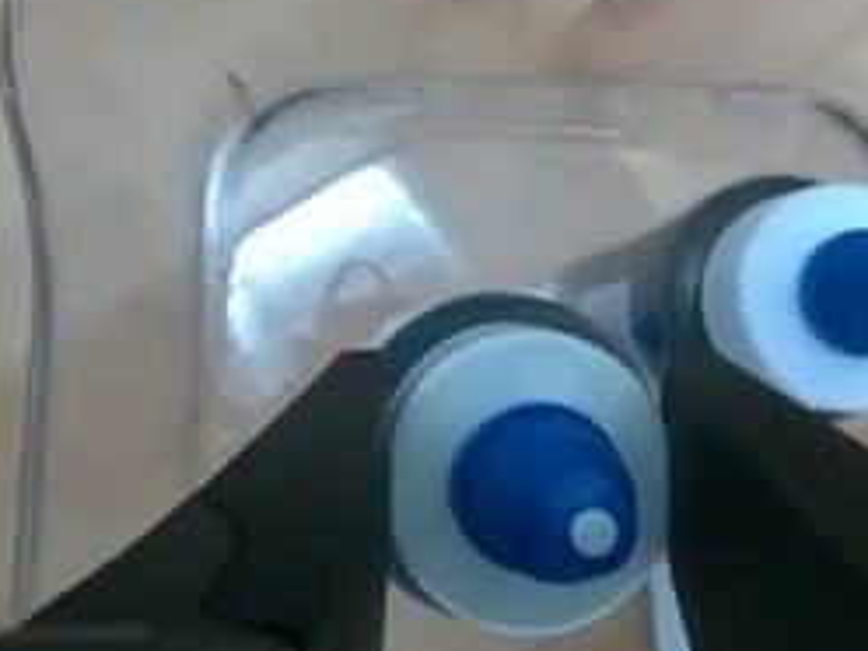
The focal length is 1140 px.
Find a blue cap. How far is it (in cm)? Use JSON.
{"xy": [537, 481], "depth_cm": 8.8}
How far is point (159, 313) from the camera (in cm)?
22.8
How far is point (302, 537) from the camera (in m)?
0.068
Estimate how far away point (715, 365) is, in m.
0.100
